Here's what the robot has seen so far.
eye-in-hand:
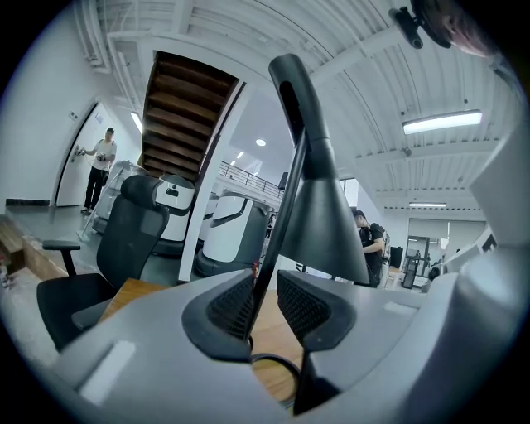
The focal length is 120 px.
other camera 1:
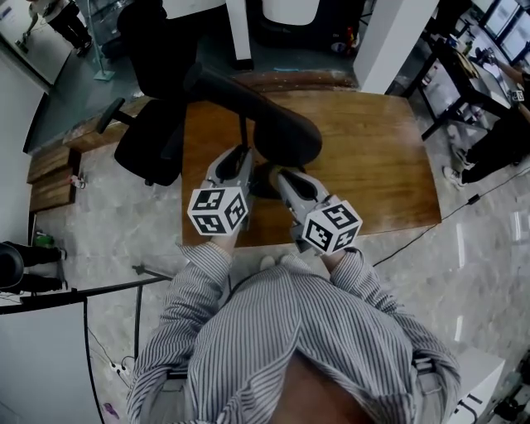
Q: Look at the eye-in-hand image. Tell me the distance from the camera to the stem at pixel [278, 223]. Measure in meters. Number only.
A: 0.11
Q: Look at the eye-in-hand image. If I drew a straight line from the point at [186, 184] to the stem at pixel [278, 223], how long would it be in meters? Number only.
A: 1.77
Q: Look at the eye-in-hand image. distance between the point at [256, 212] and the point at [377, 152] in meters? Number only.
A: 2.64
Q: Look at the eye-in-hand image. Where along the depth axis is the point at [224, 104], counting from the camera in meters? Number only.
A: 1.46
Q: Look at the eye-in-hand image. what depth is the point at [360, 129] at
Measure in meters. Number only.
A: 1.58
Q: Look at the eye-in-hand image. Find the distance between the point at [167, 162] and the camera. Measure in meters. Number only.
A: 2.11
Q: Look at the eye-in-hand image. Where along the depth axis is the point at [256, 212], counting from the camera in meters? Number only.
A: 1.49
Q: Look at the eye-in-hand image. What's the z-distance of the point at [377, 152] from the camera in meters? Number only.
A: 1.87
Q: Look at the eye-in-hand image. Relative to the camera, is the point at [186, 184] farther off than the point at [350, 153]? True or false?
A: False
